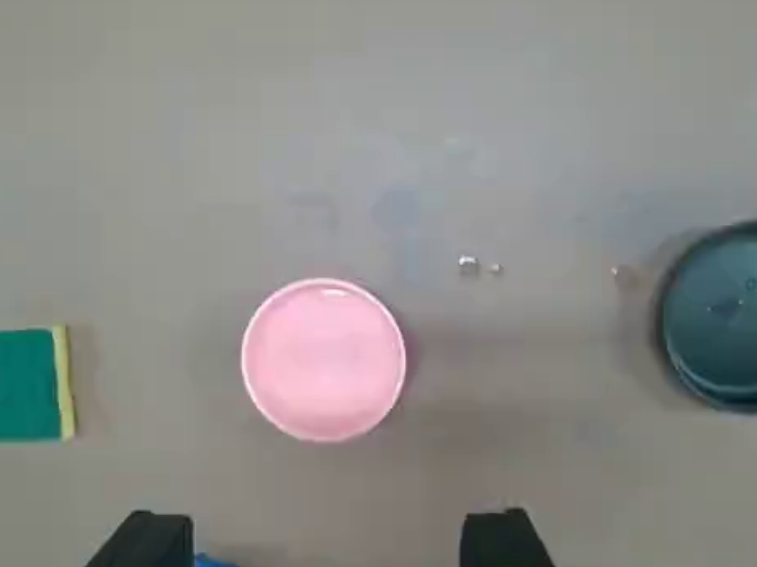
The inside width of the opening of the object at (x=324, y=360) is 12 centimetres.
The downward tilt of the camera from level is 85 deg.
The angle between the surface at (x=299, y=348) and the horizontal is 9 deg.
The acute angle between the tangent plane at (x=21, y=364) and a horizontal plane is 3 deg.
